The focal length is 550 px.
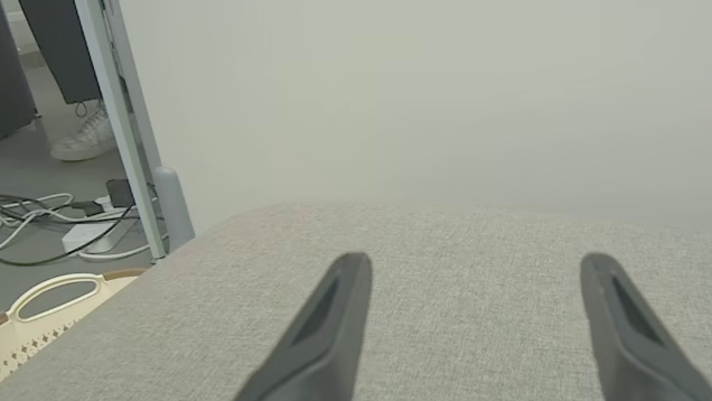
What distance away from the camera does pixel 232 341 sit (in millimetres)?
325

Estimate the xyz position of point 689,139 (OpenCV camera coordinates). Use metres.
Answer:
(0.400, -0.077, 0.596)

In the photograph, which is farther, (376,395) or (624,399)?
(376,395)

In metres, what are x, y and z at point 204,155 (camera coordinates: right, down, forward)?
(-0.222, -0.066, 0.920)

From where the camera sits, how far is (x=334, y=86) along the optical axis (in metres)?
0.773

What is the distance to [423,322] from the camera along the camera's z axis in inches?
12.10

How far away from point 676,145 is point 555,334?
456 mm

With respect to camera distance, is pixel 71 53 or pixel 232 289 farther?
pixel 71 53

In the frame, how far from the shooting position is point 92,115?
1788 millimetres

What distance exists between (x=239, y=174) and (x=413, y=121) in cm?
30.5

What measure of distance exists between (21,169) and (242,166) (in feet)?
3.504

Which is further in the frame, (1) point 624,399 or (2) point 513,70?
(2) point 513,70

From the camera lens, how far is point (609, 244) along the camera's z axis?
361 millimetres

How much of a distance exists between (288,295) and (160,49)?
61.7 centimetres

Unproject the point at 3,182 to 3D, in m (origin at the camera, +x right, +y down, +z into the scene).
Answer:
(-0.883, -0.042, 1.635)

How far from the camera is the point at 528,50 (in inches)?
25.23

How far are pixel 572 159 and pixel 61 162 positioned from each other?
1.493m

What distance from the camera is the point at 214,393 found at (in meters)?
0.288

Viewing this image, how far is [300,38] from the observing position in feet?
2.507

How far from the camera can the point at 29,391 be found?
12.93 inches

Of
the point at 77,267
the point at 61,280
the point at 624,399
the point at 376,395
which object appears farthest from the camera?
the point at 77,267

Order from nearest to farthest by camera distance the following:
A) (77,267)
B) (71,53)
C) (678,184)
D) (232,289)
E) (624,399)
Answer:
(624,399), (232,289), (678,184), (77,267), (71,53)

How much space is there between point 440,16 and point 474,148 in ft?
0.561
